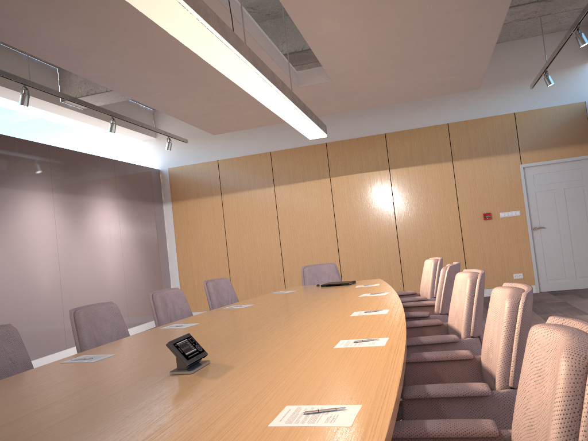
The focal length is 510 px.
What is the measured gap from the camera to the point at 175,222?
33.4 feet

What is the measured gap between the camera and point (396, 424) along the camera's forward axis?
1.64 m

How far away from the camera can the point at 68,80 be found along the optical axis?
7.63 meters

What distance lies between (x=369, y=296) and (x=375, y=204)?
5.18 m

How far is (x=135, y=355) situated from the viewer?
8.71ft

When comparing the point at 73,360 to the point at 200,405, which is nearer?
the point at 200,405

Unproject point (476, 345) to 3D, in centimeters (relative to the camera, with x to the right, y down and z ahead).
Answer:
(104, 71, 289)

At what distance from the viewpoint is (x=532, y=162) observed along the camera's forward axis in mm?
8508

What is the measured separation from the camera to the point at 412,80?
6318 mm

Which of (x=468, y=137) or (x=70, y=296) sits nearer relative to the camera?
(x=70, y=296)

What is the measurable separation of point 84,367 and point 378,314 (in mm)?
1671

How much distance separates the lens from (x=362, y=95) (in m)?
6.71

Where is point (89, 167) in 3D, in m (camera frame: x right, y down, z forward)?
(-3.26, -0.85, 8.13)

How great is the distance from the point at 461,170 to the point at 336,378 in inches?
301

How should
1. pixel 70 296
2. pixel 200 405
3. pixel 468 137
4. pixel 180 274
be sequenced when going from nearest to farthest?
pixel 200 405
pixel 70 296
pixel 468 137
pixel 180 274

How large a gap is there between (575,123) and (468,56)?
3.82m

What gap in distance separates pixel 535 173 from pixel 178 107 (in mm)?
5934

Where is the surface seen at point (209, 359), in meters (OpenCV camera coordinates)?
(-0.39, 0.64, 2.35)

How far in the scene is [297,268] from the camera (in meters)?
9.51

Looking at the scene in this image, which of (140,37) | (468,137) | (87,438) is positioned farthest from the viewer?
(468,137)

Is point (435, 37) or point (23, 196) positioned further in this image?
point (23, 196)

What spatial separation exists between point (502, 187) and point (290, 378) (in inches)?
304

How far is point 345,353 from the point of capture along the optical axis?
2168 millimetres
